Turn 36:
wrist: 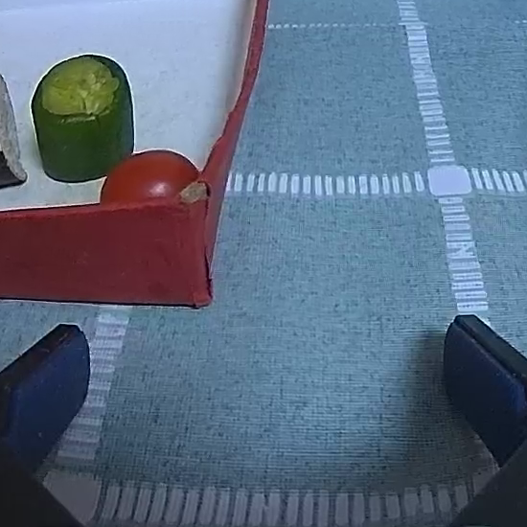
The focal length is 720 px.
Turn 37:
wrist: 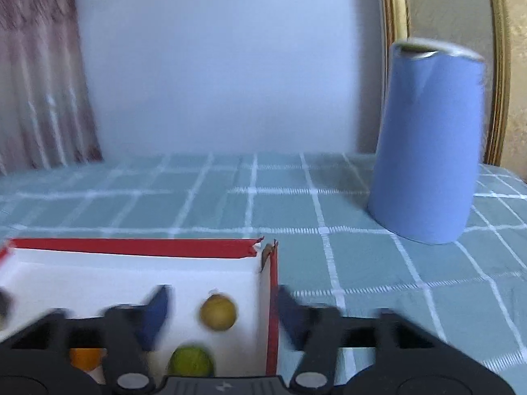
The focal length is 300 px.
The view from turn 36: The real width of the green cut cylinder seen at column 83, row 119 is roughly 3 cm.
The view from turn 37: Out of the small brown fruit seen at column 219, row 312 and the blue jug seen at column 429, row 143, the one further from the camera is the blue jug.
